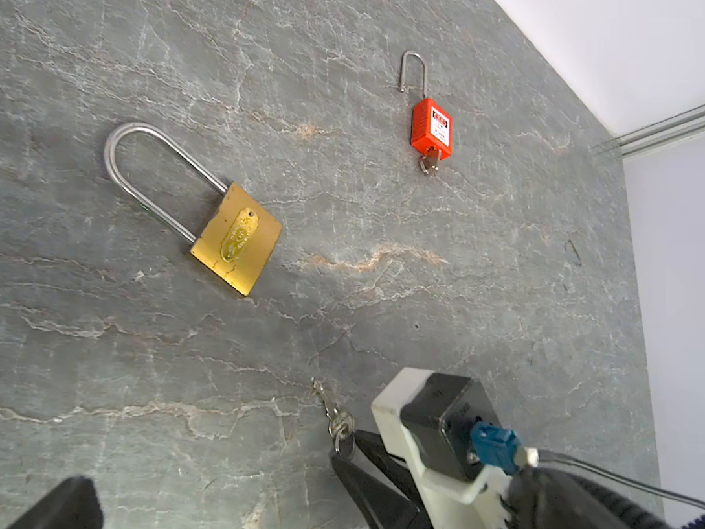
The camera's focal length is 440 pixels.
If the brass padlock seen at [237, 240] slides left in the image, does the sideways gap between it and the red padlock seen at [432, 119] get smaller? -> no
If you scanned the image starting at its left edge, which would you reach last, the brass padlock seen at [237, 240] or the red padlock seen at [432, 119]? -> the red padlock
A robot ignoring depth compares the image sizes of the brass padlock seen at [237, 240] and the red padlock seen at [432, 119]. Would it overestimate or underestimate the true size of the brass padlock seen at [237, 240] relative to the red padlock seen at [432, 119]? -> overestimate
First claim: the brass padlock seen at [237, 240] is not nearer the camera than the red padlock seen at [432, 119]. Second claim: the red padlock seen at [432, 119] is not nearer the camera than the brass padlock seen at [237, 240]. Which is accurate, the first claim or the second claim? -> the second claim
